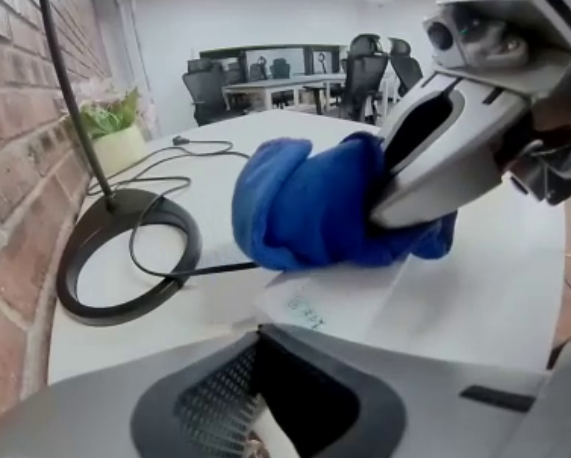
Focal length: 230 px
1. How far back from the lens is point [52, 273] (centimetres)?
15.3 centimetres
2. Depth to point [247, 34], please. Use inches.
117.8 inches
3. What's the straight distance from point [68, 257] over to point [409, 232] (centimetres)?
28.0 centimetres
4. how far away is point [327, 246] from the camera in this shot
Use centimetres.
11.2 centimetres
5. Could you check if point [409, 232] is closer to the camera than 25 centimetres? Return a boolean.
true
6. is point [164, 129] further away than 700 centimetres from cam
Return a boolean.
false
